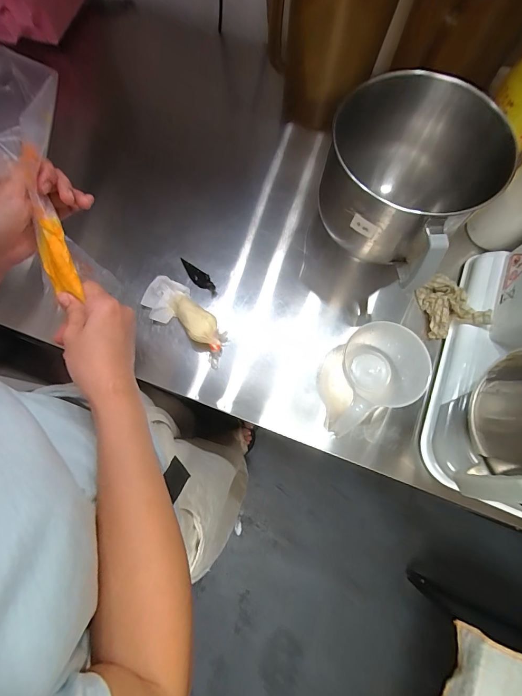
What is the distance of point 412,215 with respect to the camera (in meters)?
0.413

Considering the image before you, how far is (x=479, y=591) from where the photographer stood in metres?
1.265

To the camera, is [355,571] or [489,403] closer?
[489,403]

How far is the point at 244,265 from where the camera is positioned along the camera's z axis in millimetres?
615

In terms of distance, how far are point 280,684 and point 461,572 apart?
2.385ft

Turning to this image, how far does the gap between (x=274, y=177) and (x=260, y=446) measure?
38.28 inches

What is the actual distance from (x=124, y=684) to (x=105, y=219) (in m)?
1.269

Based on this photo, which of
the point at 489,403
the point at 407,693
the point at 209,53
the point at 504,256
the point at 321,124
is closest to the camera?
the point at 489,403

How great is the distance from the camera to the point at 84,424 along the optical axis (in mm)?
329

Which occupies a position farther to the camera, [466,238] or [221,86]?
[221,86]

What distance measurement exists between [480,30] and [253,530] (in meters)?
1.452

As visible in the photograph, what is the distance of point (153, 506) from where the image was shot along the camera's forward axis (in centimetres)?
26.9

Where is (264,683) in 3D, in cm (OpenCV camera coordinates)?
(0.8, 114.6, 125.3)

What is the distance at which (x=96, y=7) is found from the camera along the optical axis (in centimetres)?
87.6

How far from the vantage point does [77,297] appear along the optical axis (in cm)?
31.8

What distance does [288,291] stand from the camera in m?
0.608

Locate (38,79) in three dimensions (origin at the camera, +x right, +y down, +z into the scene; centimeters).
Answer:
(-19.2, -23.3, 27.3)

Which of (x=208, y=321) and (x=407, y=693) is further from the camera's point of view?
(x=407, y=693)

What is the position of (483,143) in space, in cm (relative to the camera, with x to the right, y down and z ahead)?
(29.4, -27.3, 45.2)

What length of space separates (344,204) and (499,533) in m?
1.354

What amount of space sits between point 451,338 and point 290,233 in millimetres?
332

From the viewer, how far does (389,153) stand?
0.549m

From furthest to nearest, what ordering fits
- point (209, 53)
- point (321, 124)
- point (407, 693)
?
point (407, 693), point (209, 53), point (321, 124)
